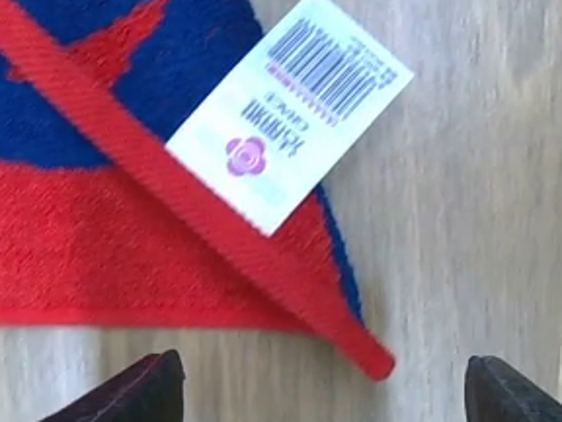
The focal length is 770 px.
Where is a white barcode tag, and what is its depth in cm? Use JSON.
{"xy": [289, 110], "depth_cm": 16.7}
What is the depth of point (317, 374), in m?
0.190
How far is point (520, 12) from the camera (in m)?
0.188
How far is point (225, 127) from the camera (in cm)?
16.5
